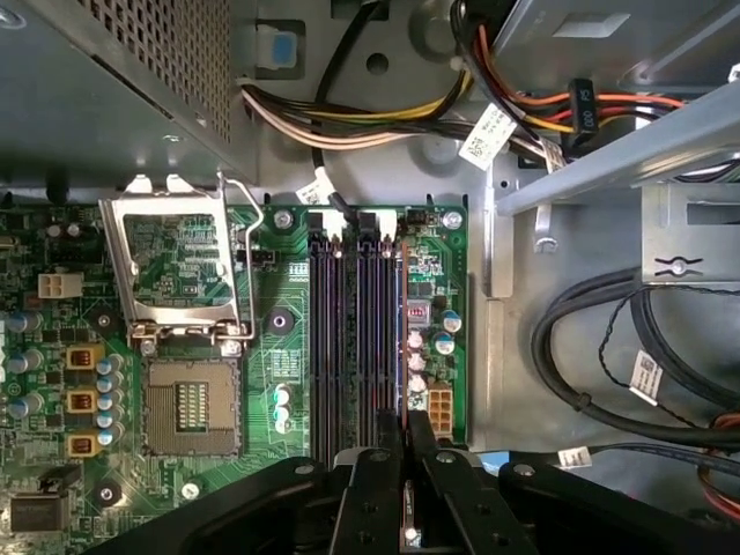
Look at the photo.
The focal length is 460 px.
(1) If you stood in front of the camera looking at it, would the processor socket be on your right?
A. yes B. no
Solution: A
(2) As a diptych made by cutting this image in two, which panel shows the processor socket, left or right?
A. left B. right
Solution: A
